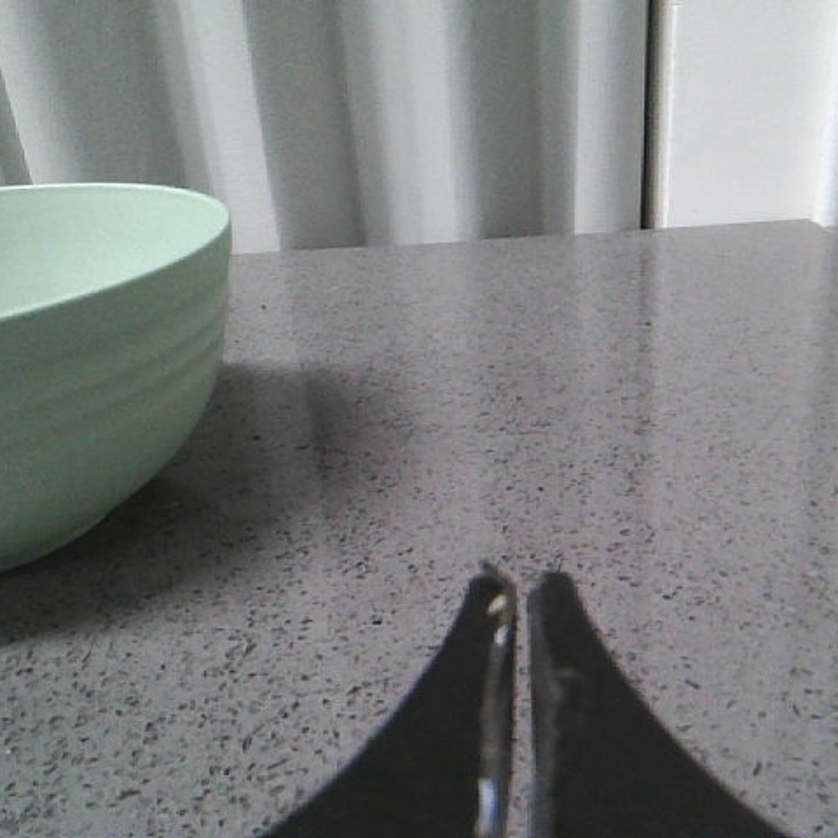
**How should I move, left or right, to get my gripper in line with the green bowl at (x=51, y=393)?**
left

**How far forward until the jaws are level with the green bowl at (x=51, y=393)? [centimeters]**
11.2

